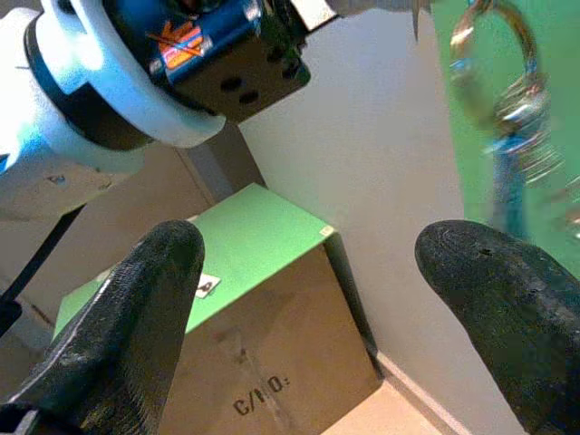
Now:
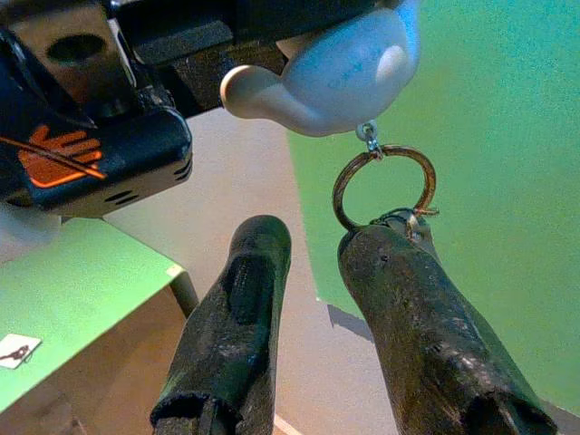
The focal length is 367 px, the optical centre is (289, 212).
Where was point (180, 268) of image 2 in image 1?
[333, 229]
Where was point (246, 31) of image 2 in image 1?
moved
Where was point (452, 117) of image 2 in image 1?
out of view
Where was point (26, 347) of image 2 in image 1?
[211, 283]
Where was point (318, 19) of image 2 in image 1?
out of view
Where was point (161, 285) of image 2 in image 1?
[315, 242]
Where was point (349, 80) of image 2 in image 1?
out of view
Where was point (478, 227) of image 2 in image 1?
out of view
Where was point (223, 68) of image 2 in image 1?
out of view
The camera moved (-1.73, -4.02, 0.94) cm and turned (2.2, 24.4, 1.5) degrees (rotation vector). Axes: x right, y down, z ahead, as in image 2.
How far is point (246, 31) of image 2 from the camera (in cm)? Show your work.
In image 1: it moved, so can't triangulate
Depth by eye ≈ 6.8 cm
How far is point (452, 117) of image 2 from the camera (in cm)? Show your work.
In image 1: out of view, so can't triangulate
Depth by eye ≈ 20.3 cm
